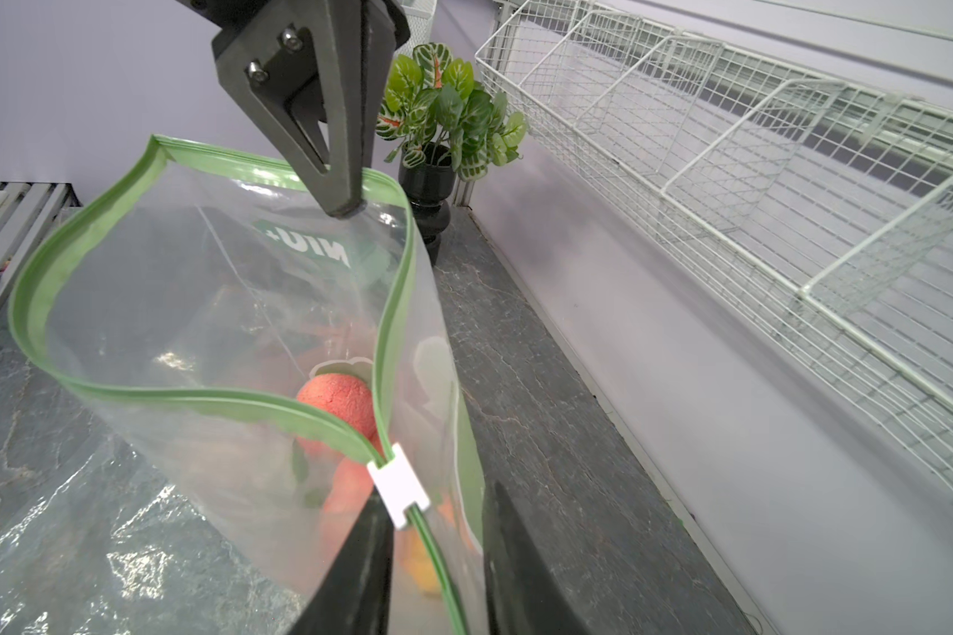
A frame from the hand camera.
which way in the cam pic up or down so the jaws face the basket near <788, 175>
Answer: up
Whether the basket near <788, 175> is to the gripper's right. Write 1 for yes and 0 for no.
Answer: 1
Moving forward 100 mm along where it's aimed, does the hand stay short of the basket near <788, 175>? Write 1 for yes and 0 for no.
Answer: 1
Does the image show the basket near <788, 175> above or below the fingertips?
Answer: above
